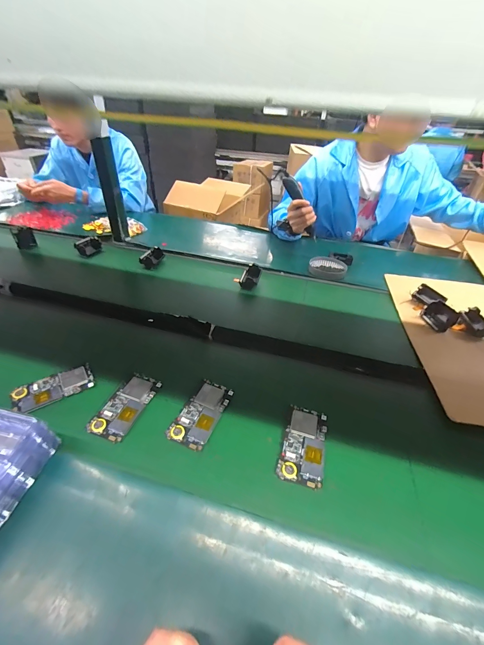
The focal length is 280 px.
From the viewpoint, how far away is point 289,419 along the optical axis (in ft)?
1.550

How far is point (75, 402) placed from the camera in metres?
0.479

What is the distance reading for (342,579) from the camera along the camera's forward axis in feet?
1.035

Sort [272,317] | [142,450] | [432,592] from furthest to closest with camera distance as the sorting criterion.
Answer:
[272,317] → [142,450] → [432,592]

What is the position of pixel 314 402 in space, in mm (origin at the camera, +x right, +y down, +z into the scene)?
(164, 182, 644)

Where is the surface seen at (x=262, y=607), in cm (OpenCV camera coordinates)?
(2.1, 30.4, 30.3)

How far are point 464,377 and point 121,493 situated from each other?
63.4cm

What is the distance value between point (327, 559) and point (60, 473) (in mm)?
361

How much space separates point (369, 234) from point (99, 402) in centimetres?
109.6

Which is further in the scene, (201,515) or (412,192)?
(412,192)

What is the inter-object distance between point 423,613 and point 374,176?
111.5cm

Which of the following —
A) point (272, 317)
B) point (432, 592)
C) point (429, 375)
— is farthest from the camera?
point (272, 317)

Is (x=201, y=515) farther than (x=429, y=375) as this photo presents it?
No

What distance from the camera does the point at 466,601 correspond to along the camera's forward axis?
1.002 feet

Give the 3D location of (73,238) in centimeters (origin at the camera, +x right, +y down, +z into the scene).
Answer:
(-53.8, -26.8, 90.6)

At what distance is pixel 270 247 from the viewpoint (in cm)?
104.5

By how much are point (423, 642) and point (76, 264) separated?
1.147 m

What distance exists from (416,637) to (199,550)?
0.768 feet

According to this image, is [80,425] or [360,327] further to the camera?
[360,327]

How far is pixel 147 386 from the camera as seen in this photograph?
1.673ft

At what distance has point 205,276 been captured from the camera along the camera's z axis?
0.855 m

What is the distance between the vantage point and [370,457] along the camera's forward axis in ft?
1.460

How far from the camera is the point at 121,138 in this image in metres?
1.160
